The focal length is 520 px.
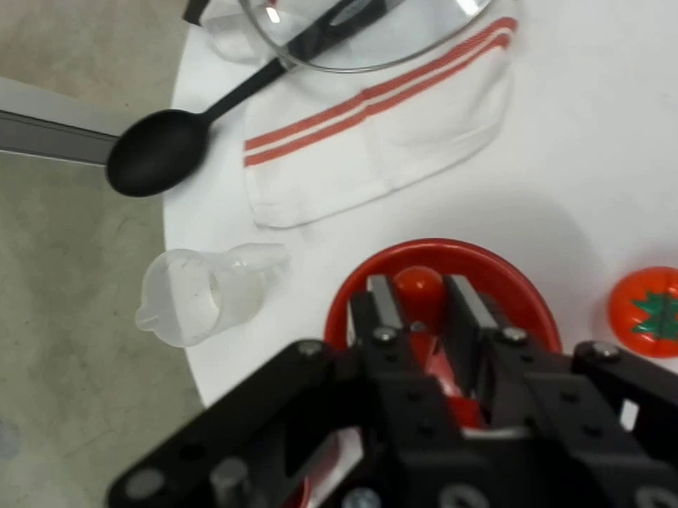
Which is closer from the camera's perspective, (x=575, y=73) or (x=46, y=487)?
(x=575, y=73)

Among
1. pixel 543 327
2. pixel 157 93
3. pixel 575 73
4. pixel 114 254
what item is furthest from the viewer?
pixel 114 254

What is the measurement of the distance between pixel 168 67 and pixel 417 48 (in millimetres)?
1245

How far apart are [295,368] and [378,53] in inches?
14.68

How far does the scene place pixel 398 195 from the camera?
1.469 ft

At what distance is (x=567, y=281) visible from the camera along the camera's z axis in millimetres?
397

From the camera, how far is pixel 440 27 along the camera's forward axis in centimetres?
40.6

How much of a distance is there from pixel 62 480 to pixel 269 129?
2074 millimetres

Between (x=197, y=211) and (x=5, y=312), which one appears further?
(x=5, y=312)

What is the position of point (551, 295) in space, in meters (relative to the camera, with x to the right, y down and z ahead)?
(0.161, 0.032, 0.402)

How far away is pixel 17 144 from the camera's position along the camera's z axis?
0.714 m

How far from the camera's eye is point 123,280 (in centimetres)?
182.5

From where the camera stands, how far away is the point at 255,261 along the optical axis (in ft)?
1.490

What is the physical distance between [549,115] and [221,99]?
285 millimetres

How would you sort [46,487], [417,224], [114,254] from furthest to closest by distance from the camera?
[46,487] → [114,254] → [417,224]

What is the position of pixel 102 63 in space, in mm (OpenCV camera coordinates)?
(-728, -587, 1566)

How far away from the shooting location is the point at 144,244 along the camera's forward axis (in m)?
1.777

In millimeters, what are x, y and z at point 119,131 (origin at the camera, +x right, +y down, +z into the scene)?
(-378, -211, 879)

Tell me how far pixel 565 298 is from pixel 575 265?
2.6cm

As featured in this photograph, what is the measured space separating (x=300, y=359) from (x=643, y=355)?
320 millimetres

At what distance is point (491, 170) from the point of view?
0.415 metres

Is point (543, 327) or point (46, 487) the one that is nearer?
point (543, 327)

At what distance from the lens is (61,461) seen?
199.5 centimetres
